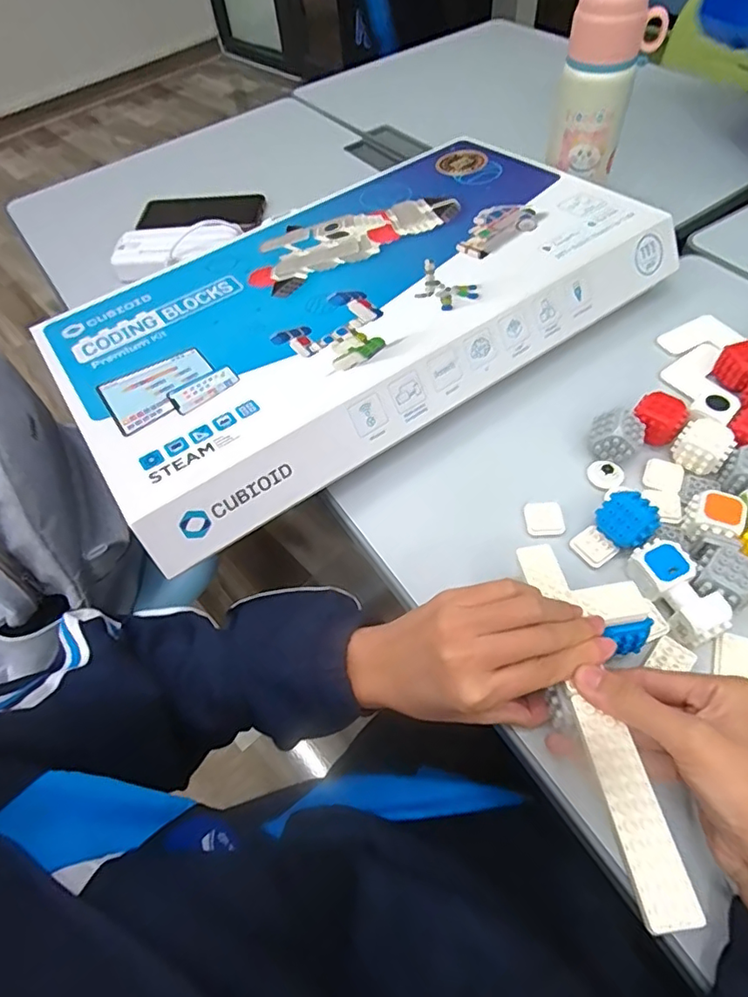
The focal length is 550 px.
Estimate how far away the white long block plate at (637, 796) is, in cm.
26.9
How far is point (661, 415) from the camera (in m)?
0.436
